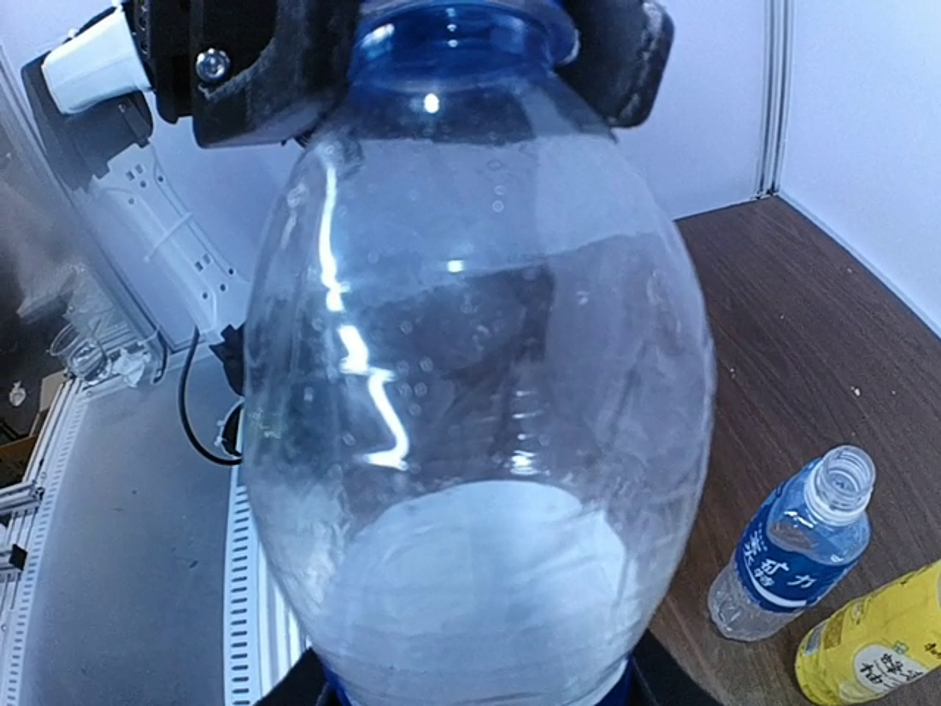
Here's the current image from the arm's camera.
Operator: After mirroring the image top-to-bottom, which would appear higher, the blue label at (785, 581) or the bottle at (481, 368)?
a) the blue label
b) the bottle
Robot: a) the blue label
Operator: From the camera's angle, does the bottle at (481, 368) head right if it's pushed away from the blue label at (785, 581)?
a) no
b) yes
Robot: a) no
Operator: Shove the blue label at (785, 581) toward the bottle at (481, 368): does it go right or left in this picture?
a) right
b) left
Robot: b) left
